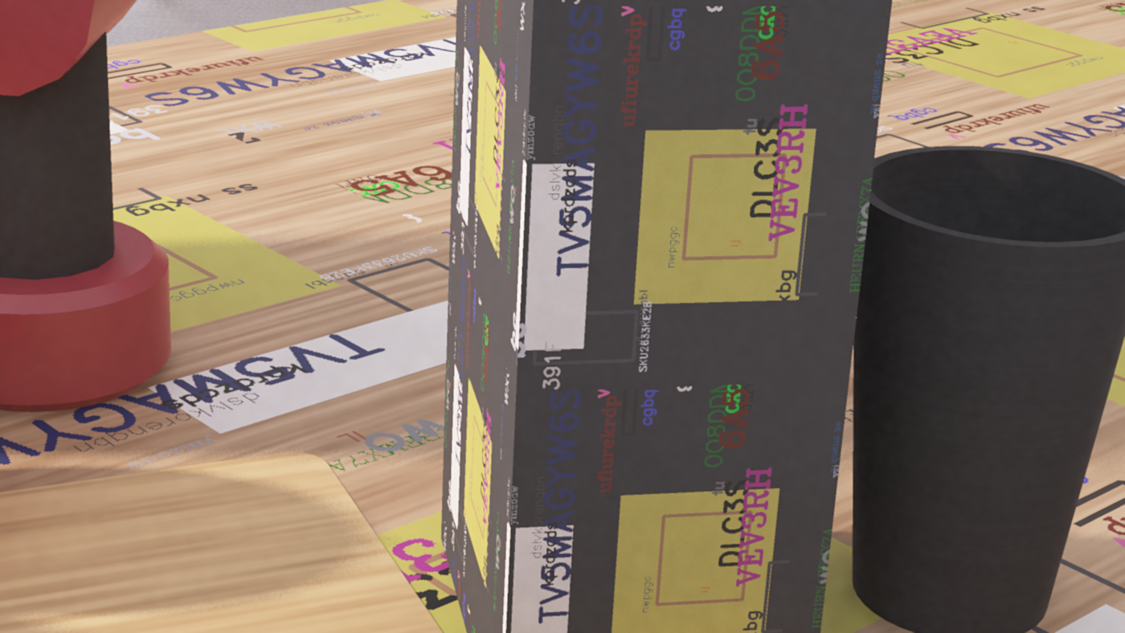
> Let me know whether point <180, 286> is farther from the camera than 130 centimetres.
No
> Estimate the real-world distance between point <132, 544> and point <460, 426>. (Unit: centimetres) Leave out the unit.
9.2
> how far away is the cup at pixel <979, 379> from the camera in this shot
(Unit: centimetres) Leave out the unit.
44.8
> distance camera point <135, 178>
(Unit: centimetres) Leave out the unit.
74.8
